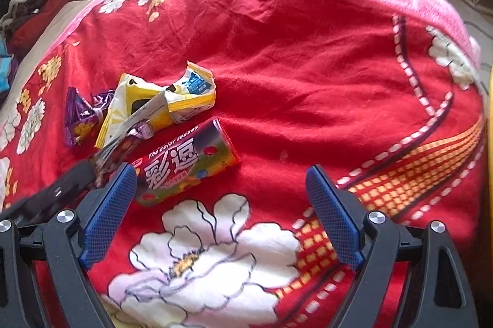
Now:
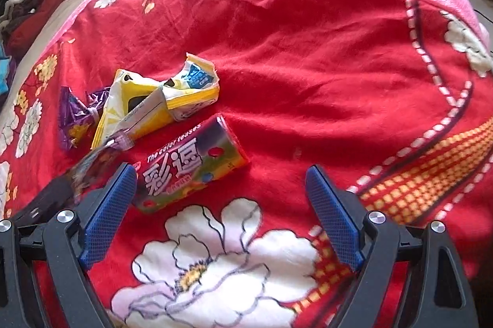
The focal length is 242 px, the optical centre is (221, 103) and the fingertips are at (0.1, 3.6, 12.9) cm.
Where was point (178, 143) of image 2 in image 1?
[177, 142]
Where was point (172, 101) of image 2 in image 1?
[173, 104]
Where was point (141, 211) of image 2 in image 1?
[141, 204]
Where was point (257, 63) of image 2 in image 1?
[252, 72]
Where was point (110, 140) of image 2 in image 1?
[114, 139]
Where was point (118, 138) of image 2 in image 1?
[121, 137]
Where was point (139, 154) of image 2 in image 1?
[141, 152]
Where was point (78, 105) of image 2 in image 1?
[84, 105]
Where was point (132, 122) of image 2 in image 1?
[135, 123]
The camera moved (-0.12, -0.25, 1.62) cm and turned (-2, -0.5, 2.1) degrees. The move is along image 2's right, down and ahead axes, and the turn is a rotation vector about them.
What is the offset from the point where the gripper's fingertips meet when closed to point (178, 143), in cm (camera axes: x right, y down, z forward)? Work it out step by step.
Same point in image 1: (177, 142)
Lens distortion: small
Corrected for the turn = (177, 142) rotated by (2, 0.5, -2.1) degrees = (181, 135)
Disparity in y = 135 - 143 = -8 px, too small to triangulate
Depth by eye ≈ 13.3 cm
Right of the camera = (x - centre x) × depth / focal length = (178 - 221) × 13.3 / 242 = -2.4 cm
Down from the camera = (y - centre y) × depth / focal length = (143 - 103) × 13.3 / 242 = 2.2 cm
Offset = (right, down, depth) - fingertips = (-2.4, 2.2, 13.3) - (0.1, 3.6, 12.9) = (-2.5, -1.4, 0.4) cm
Between the fingers? maybe
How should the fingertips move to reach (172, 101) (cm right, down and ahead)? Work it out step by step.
Same point in image 1: (173, 104)
Lens distortion: small
Corrected for the turn = (173, 104) rotated by (2, 0.5, -2.1) degrees = (175, 97)
Disparity in y = 97 - 101 = -4 px, too small to triangulate
Depth by eye ≈ 15.1 cm
Right of the camera = (x - centre x) × depth / focal length = (172 - 221) × 15.1 / 242 = -3.1 cm
Down from the camera = (y - centre y) × depth / focal length = (101 - 103) × 15.1 / 242 = -0.1 cm
Offset = (right, down, depth) - fingertips = (-3.1, -0.1, 15.1) - (0.1, 3.6, 12.9) = (-3.2, -3.7, 2.2) cm
Between the fingers? no
